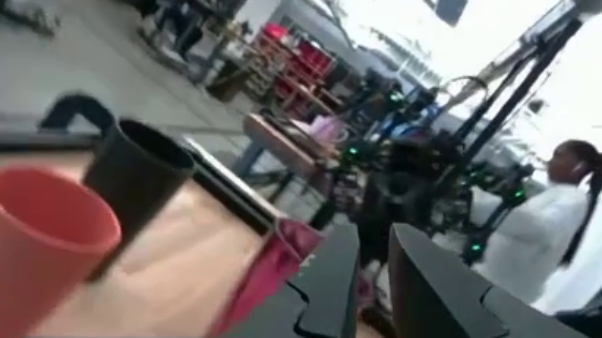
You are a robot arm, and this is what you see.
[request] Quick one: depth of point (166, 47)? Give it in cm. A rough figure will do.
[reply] 536 cm.
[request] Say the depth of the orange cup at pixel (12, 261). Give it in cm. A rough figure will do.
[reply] I'd say 26 cm.
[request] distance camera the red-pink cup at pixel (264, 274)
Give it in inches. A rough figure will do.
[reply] Close to 13 in.
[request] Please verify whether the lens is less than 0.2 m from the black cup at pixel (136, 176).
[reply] No
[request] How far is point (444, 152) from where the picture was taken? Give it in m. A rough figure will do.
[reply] Roughly 0.64 m.
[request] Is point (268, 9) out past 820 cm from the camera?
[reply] No
